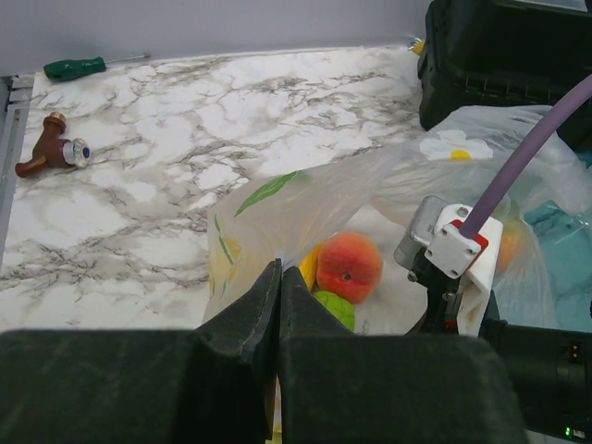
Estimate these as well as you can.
[request] Camera-to-green screwdriver @ (79, 67) range?
[reply] approx. 56.6 cm
[request] Camera-to-brown tap fitting @ (51, 154) range?
[reply] approx. 47.5 cm
[request] Camera-to-point (445, 106) range?
[reply] approx. 52.4 cm
[request] Camera-to-point (111, 47) range?
[reply] approx. 59.2 cm
[request] Camera-to-point (191, 53) range?
[reply] approx. 62.6 cm
[request] Camera-to-point (43, 363) range?
[reply] approx. 3.1 cm
